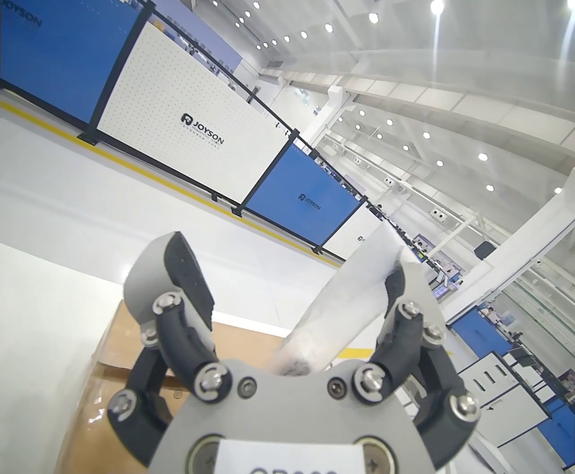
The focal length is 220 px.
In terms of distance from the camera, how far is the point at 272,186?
2614mm

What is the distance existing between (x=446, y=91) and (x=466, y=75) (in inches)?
29.57

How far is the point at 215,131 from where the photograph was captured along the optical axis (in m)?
2.033

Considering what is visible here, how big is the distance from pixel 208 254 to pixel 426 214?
769.9cm

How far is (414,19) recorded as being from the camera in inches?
205.39

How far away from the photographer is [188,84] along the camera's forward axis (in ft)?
5.700

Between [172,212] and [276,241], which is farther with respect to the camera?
[276,241]

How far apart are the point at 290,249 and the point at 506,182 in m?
7.739

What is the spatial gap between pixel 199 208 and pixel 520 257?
7.902m

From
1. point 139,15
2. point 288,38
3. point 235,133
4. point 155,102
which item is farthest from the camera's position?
point 288,38

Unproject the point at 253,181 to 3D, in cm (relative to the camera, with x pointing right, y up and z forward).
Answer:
(-45.6, 65.5, 248.4)

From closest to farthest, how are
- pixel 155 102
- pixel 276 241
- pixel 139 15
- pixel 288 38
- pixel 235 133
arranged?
pixel 139 15 < pixel 155 102 < pixel 235 133 < pixel 276 241 < pixel 288 38

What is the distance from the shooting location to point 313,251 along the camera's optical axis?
3.547 metres

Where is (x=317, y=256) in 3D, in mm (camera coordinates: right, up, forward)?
(407, -319, 3511)

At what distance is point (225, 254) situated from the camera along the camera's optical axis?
189.0 centimetres

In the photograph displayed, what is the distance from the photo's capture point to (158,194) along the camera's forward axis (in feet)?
6.114

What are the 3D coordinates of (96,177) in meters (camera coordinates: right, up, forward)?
(-1.444, 0.439, 1.495)

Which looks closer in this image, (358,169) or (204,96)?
(204,96)

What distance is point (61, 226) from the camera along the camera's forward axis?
1.072m

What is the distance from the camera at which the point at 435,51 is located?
557.1 centimetres

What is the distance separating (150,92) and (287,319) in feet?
7.221

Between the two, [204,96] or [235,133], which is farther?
[235,133]

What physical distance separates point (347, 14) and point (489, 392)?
969.1cm
